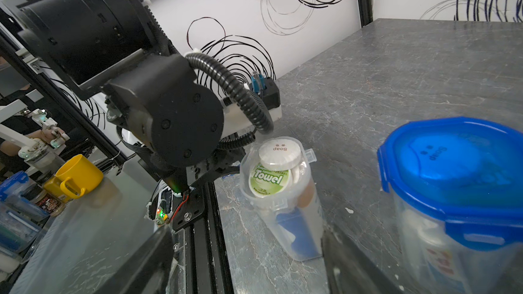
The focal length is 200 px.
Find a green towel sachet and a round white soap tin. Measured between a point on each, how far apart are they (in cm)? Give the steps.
Green towel sachet: pixel (267, 180), depth ≈ 20.4 cm
Round white soap tin: pixel (280, 150), depth ≈ 21.4 cm
Gap in the image plane ≈ 3.0 cm
Depth gap = 21.4 − 20.4 = 1.0 cm
Straight-line distance = √(gap in the image plane² + depth gap²) = √(3.0² + 1.0²) = 3.2 cm
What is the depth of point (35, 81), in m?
0.536
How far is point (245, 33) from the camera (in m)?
0.681
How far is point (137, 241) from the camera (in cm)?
40.5
